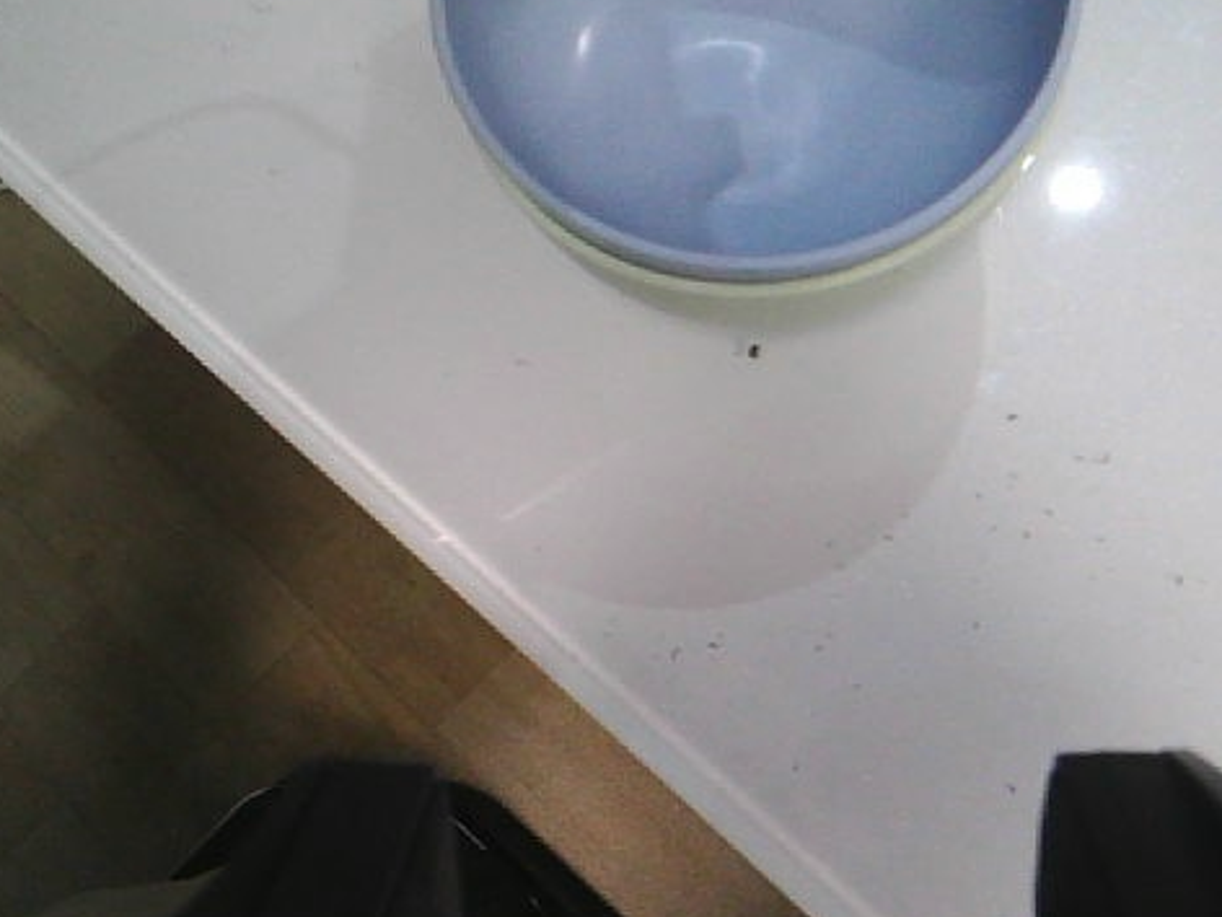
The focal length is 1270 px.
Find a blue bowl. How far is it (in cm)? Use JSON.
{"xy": [736, 99], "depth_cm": 33.2}
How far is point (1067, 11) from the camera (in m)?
0.265
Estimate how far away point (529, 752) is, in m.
1.050
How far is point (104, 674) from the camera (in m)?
1.104
